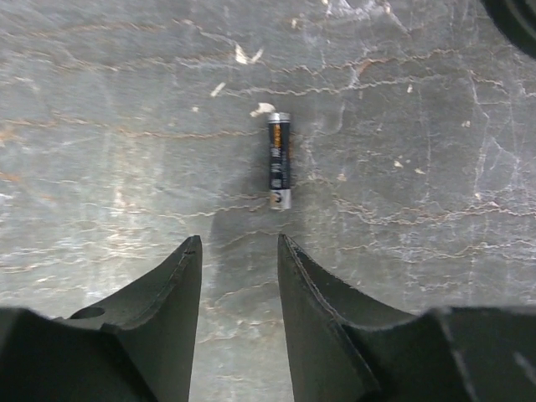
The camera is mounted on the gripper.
To be in line with the dark battery at pixel column 279, row 161, the fingertips should slide 1.7 centimetres right.
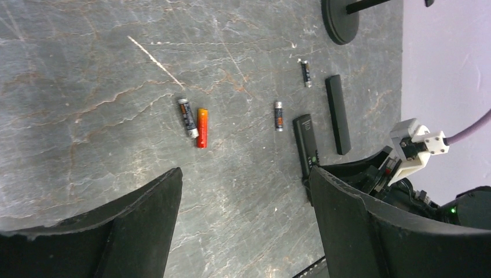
To be in line with the remote control, the fingertips should slide 16.8 centimetres right.
